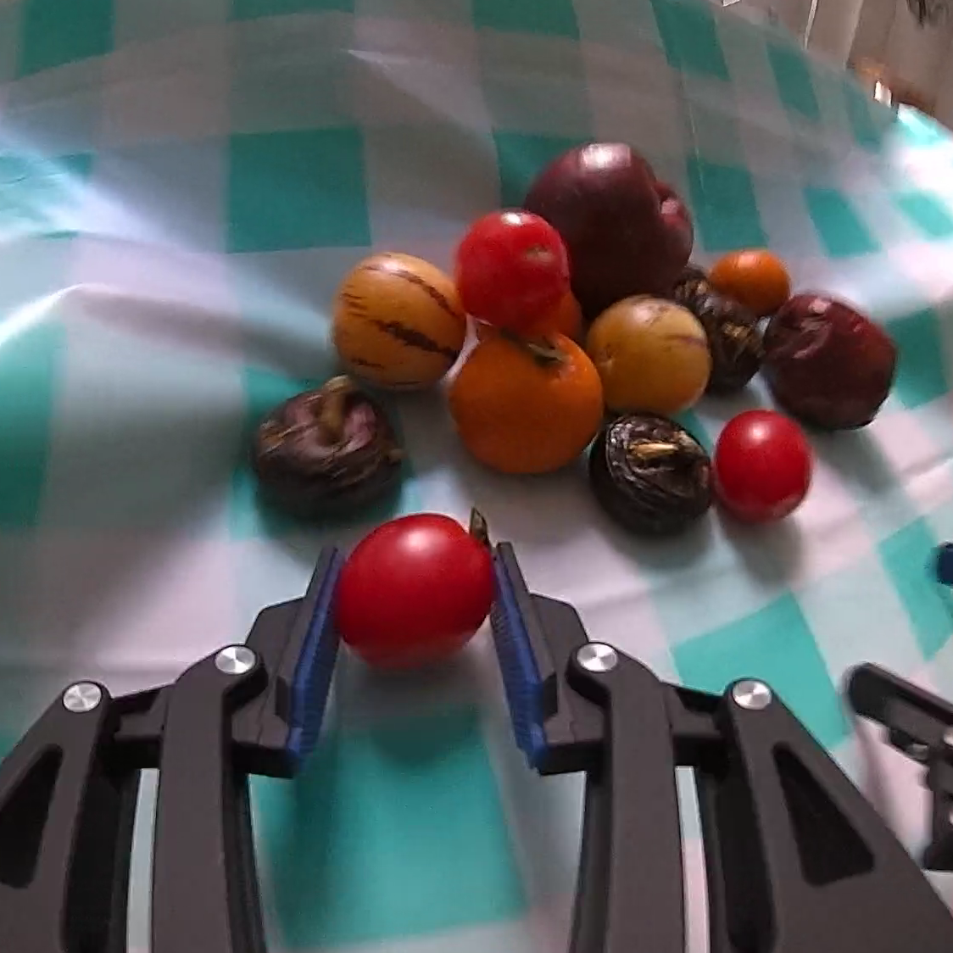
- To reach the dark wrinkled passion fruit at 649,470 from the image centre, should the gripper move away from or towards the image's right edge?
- towards
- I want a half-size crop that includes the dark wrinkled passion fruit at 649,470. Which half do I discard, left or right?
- left
